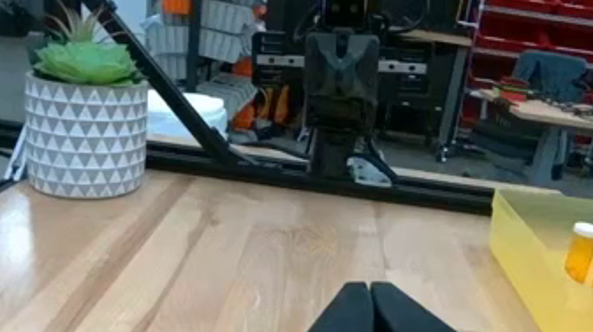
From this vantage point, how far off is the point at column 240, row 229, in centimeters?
61.0 cm
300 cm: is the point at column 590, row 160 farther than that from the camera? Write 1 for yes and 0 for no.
1
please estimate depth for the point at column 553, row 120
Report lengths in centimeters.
239.4 cm
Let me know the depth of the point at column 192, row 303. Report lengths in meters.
0.450 m
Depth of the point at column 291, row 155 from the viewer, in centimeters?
86.9 cm
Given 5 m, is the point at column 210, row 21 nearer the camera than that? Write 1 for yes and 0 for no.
1
